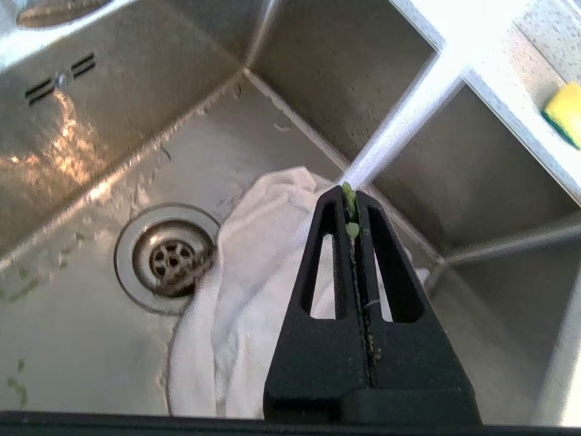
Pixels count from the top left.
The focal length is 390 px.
Prompt: Tell me the distance from the camera to the white rag at (251, 266). Measure in inches. A rough figure will do.
Response: about 18 in

Prompt: camera to the yellow sponge at (580, 122) distance pls
Measure in inches. A rough figure will do.
Response: about 15 in

Prompt: Which is nearer in depth, point (182, 345) or point (10, 182)?
Response: point (10, 182)

Prompt: Where along the depth axis is point (92, 230), counting from the camera in inches? A rough figure will do.
Response: about 16 in

Prompt: Let me know the depth of point (163, 178). Measure in inches. A rough figure will do.
Response: about 18 in

